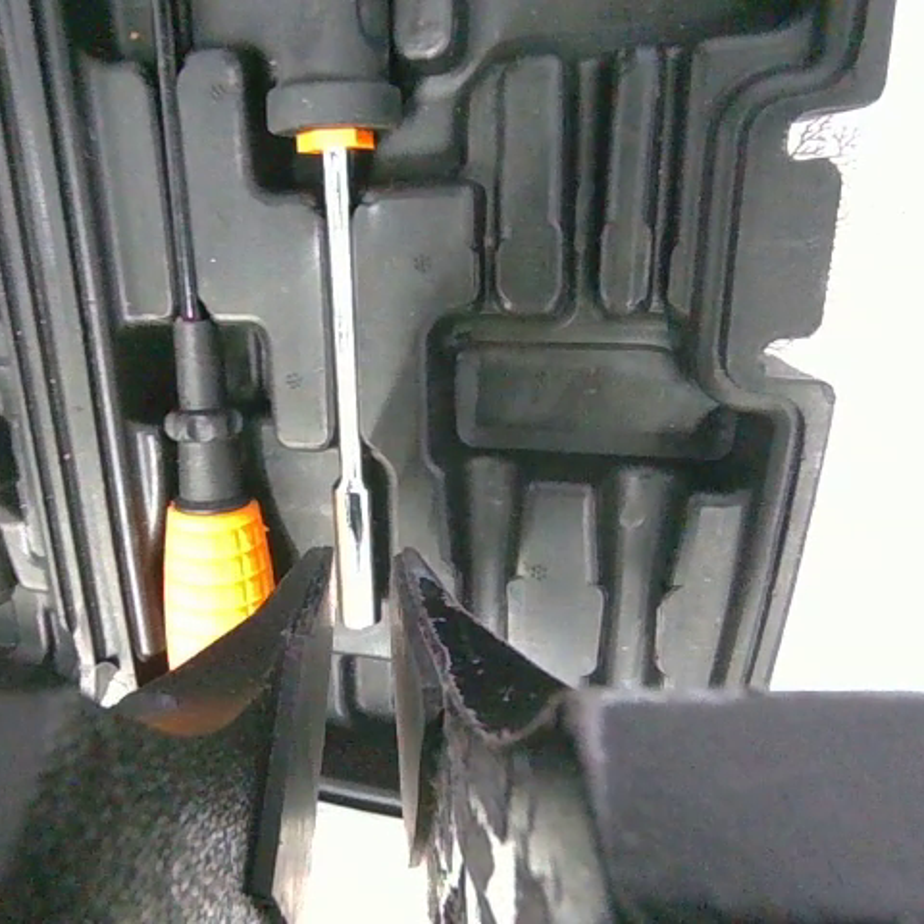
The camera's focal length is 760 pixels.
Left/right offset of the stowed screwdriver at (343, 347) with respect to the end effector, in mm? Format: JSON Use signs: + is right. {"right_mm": -4}
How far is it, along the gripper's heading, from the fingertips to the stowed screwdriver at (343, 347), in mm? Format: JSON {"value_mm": 34}
